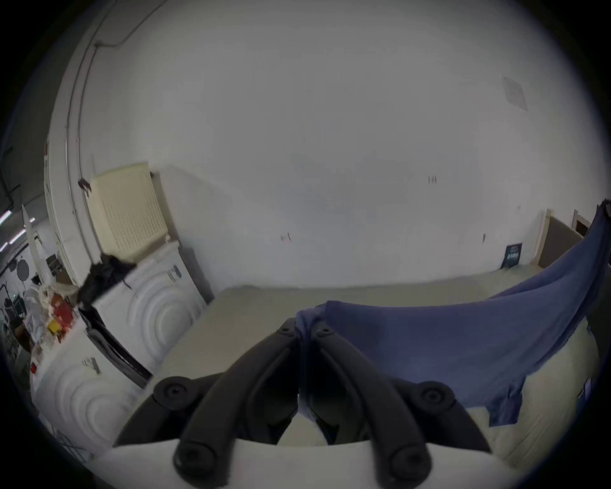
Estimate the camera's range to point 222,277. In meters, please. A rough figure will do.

1.00 meters

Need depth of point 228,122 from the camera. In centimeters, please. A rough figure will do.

61 centimeters

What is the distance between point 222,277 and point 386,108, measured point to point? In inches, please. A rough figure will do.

46 inches

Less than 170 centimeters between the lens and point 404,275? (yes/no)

yes

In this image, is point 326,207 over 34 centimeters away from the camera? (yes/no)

yes

